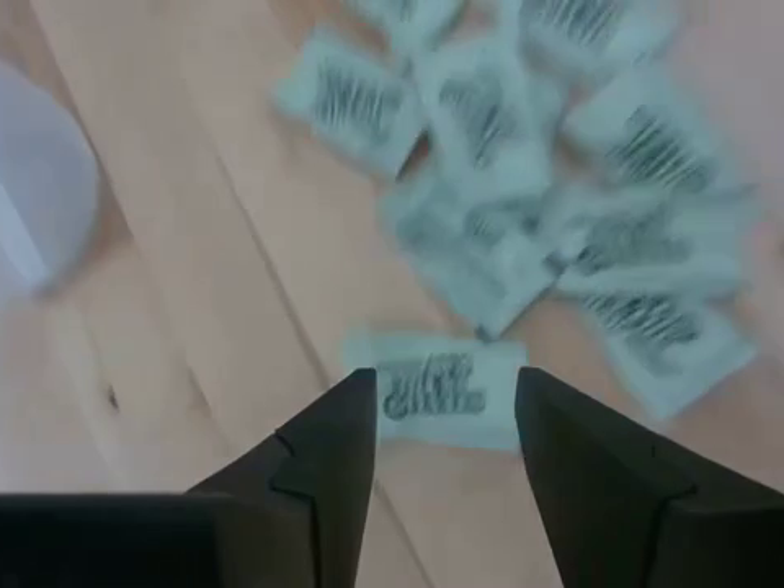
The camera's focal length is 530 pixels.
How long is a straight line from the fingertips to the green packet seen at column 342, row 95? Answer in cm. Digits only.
12.5

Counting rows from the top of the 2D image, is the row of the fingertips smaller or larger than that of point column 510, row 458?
Smaller.

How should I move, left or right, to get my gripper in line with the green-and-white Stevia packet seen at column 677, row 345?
right

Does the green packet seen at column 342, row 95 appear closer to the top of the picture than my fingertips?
Yes.

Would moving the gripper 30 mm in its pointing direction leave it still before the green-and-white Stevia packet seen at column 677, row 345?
Yes.

